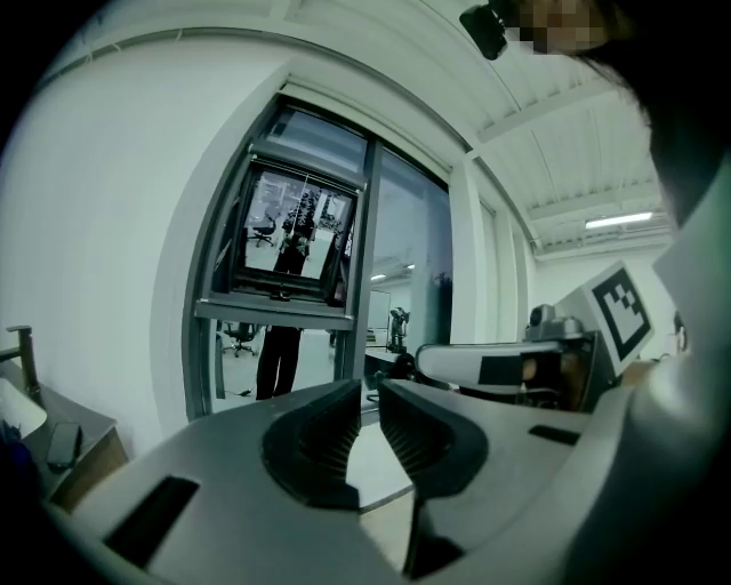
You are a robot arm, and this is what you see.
**Question:** From pixel x=491, y=279, how far is pixel x=208, y=279? Answer in metres. Just the number.
**Answer:** 2.37

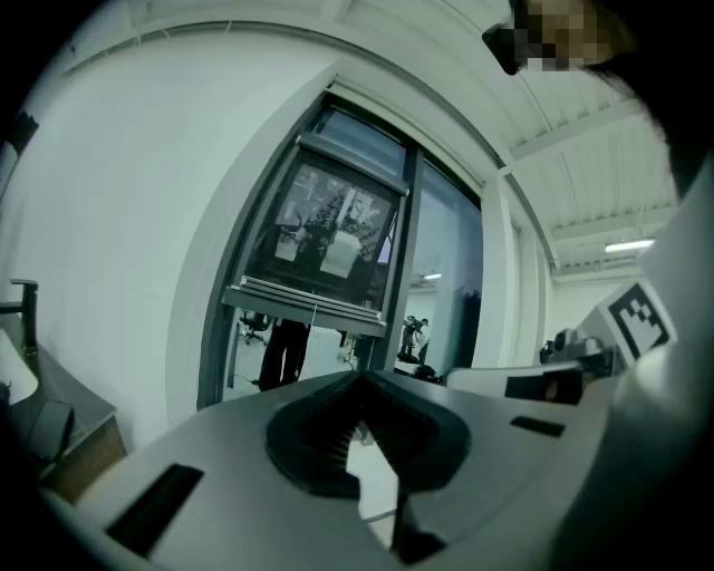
**Question:** From pixel x=402, y=157, how far is pixel x=309, y=185? Answer in metres. Just the number.
**Answer:** 0.89

